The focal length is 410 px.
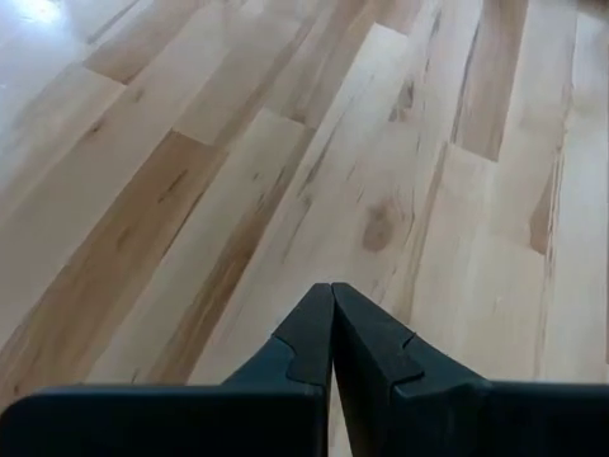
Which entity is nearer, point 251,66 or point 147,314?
point 147,314

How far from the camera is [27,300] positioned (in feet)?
0.674

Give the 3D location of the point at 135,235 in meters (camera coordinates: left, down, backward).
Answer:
(0.097, 0.004, -0.232)

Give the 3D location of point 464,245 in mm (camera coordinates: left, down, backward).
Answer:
(-104, 11, -269)

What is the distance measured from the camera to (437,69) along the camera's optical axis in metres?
0.349

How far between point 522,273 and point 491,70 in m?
0.194

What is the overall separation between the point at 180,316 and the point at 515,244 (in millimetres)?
219

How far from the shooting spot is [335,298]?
0.305 ft

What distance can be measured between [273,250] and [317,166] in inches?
2.76

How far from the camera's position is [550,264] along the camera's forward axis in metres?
0.274

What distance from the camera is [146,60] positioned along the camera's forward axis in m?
0.296

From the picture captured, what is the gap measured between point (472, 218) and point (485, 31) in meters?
0.217

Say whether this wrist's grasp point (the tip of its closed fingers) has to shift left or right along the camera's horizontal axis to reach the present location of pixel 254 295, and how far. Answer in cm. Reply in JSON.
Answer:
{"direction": "left", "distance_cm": 3.6}

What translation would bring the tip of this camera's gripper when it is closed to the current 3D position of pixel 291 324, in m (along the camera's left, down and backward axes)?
(0.011, -0.002, 0.031)

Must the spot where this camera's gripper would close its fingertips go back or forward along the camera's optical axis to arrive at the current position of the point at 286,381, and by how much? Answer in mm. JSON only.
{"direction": "back", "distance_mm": 52}

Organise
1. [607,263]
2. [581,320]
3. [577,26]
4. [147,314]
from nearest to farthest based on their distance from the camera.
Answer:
[147,314], [581,320], [607,263], [577,26]

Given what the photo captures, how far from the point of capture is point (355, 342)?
0.077 metres

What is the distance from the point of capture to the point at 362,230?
0.261 m

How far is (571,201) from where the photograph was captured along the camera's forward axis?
305 mm

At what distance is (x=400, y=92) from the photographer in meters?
0.328

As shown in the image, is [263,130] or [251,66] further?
[251,66]

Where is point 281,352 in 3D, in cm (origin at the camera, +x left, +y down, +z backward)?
(0.4, 2.0, -6.7)

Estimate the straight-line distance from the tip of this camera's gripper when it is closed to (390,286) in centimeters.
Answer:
14.3

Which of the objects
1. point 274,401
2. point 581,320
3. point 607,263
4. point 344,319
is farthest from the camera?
point 607,263

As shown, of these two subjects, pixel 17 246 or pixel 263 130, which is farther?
pixel 263 130

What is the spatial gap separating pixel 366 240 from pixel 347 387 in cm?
17.6

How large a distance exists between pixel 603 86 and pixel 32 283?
1.562ft
